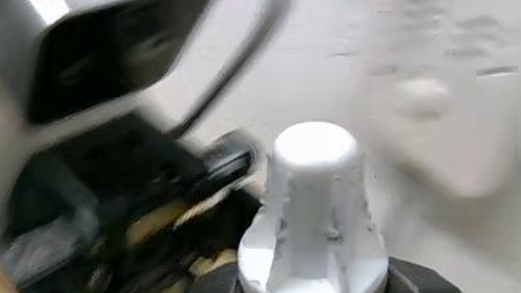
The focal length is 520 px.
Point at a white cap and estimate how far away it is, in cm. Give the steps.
Pixel: (311, 255)
Edge pixels: (239, 261), (379, 239)
Size in pixels = √((379 − 239)² + (261 − 239)²) = 142 px
Real size ≈ 2.4 cm
Distance from the camera = focal length × real size ÷ size in pixels = 520 × 2.4 ÷ 142 = 8.8 cm
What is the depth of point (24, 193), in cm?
14.3
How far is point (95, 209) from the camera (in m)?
0.136
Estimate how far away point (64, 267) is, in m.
0.140
